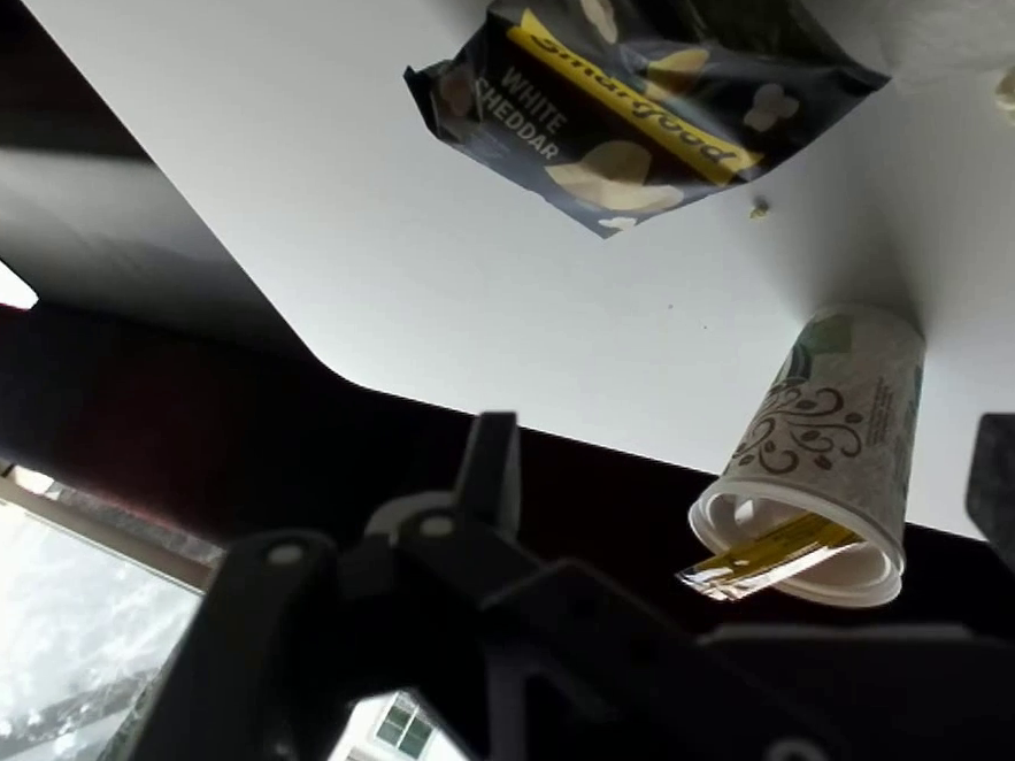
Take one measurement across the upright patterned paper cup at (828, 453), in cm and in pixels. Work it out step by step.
Real span ≈ 7.3 cm
Edges: (736, 445), (911, 461)
Apparent span = √((911 - 736)² + (461 - 445)²) = 176 px
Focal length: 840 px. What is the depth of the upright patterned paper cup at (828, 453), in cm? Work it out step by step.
Depth = focal length · real span / apparent span = 840 · 7.3 / 176 = 34.8 cm
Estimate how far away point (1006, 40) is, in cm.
26.7
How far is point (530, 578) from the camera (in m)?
0.10
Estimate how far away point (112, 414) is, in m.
1.59
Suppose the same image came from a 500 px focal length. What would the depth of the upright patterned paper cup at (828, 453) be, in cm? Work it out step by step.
Depth = focal length · real span / apparent span = 500 · 7.3 / 176 = 20.7 cm
